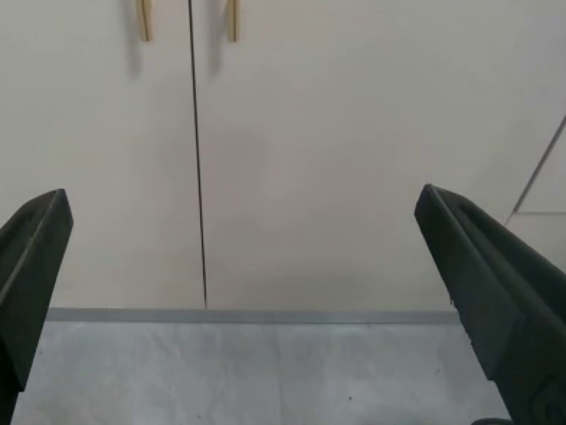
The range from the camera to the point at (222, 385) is 30.1 inches.
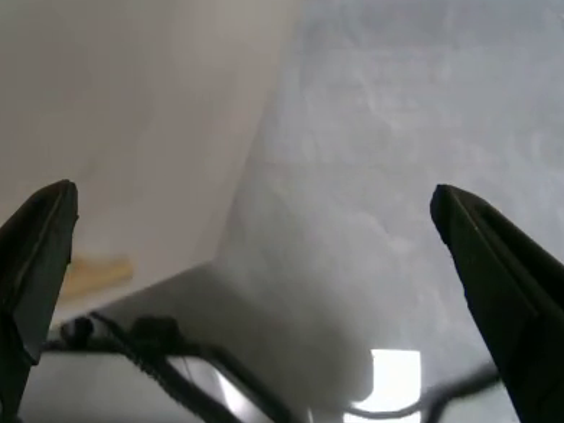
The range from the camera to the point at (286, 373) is 30.7 inches.
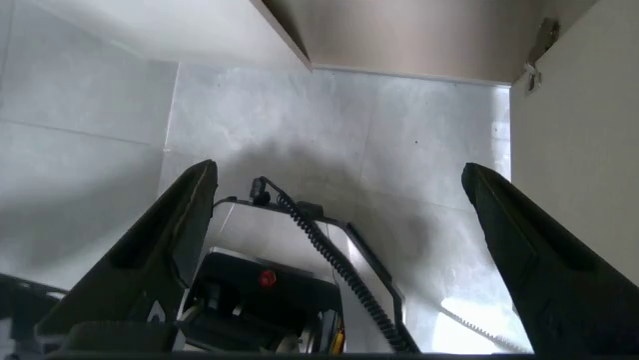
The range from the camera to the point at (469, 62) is 23.5 inches.
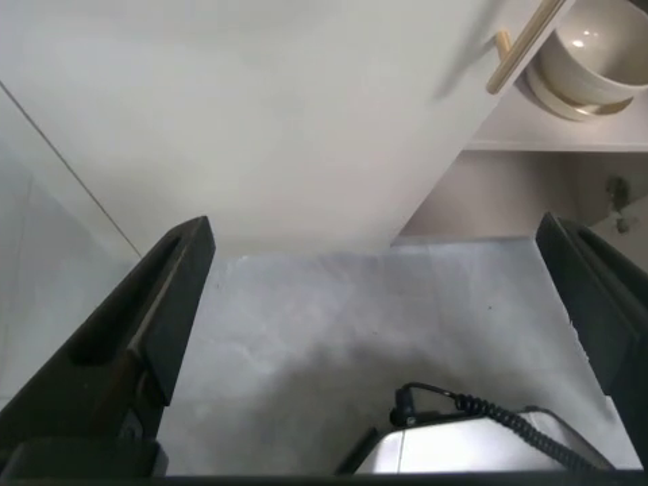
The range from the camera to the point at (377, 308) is 33.3 inches.
